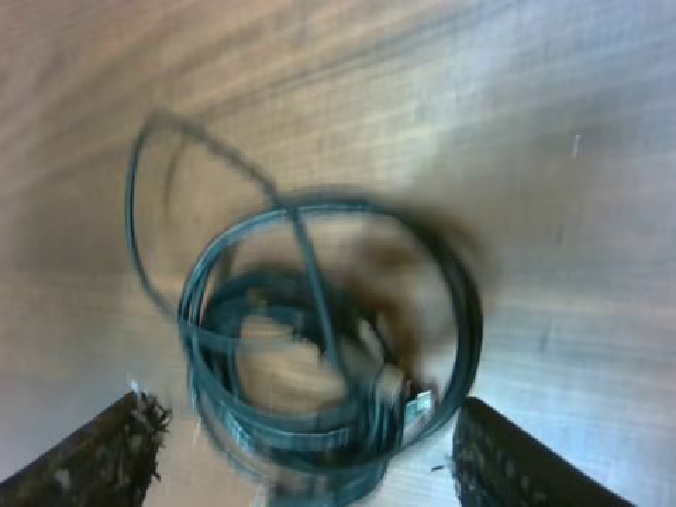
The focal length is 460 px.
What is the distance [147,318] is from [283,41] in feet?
0.522

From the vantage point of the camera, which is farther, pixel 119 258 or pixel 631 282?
pixel 119 258

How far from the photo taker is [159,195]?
221 millimetres

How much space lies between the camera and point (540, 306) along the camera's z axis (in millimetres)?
166

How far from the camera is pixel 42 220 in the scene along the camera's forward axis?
260 millimetres

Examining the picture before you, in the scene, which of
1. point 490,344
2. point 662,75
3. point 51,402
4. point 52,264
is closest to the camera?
point 662,75

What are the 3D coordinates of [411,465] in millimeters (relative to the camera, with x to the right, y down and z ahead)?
(32, 92, 201)

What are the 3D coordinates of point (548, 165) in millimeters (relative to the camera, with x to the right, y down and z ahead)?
(70, -29, 155)

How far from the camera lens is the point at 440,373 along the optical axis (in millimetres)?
186

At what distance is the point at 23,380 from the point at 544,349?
1.079ft

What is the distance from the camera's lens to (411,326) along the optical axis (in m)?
0.186

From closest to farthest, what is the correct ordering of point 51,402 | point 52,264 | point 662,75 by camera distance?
point 662,75 → point 52,264 → point 51,402

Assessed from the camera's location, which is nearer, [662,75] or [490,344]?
[662,75]

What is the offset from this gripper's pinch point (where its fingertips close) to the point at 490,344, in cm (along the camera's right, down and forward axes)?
(6.3, 0.0, 8.1)

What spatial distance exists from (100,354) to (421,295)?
0.200 meters

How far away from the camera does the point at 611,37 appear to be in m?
0.141

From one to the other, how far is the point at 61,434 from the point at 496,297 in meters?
0.301

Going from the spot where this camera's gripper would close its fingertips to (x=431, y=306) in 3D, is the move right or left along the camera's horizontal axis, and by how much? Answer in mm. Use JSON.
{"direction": "right", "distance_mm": 42}

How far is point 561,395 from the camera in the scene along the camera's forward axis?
0.558ft

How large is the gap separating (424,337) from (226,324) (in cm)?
9.0

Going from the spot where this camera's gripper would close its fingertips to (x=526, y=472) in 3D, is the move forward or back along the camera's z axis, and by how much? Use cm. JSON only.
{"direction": "back", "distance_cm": 2.8}

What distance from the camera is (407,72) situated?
0.165 meters

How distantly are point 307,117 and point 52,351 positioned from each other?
0.232m

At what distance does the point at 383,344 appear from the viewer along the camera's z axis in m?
0.189

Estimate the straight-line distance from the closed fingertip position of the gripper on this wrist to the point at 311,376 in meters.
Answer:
0.118

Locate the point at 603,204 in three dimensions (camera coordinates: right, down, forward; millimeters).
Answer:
(85, -16, 151)

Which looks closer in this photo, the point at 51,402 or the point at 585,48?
the point at 585,48
